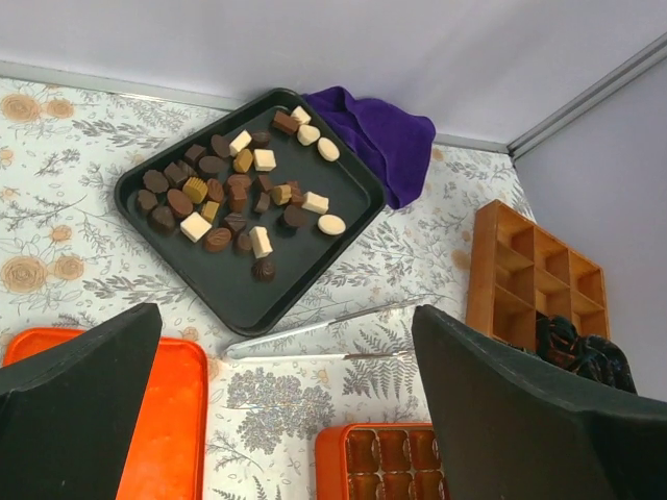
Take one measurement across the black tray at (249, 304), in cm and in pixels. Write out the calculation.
Real span ≈ 24.1 cm
Edges: (192, 135), (321, 272)
Apparent span = √((321 - 192)² + (272 - 135)²) = 188 px
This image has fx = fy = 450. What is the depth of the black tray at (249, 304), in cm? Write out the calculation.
Distance = focal length × real span / apparent span = 450 × 24.1 / 188 = 57.7 cm
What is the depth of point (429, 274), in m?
0.69
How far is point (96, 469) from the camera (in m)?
0.10
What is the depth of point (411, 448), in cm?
51.2
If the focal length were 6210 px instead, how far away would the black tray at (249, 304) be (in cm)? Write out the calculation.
Distance = focal length × real span / apparent span = 6210 × 24.1 / 188 = 796.1 cm
